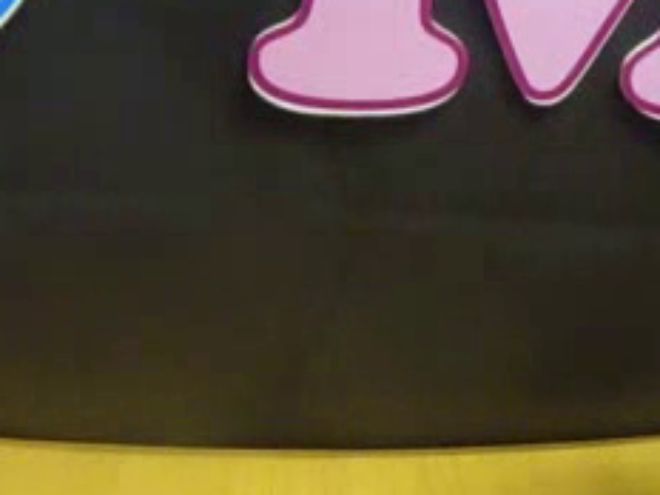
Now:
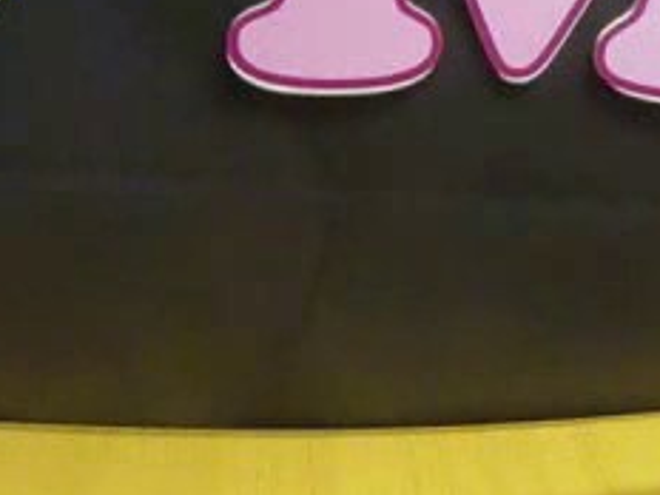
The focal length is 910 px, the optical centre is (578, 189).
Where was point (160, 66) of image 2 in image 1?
[178, 84]
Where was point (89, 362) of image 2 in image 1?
[101, 380]
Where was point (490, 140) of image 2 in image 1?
[514, 163]
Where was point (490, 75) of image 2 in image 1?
[515, 97]
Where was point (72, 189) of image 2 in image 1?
[87, 206]
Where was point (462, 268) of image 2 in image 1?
[482, 290]
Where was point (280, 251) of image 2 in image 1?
[298, 271]
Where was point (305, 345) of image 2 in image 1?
[321, 365]
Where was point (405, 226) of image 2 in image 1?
[425, 247]
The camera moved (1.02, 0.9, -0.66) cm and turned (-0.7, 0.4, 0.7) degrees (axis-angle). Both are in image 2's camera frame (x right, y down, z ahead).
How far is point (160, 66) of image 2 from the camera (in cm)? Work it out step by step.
Match in image 1: (178, 84)
Lens distortion: too large to triangulate
Depth by eye: about 45.2 cm
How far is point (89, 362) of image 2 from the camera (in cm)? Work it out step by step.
Match in image 1: (101, 380)
Lens distortion: too large to triangulate
Depth by eye: about 54.6 cm
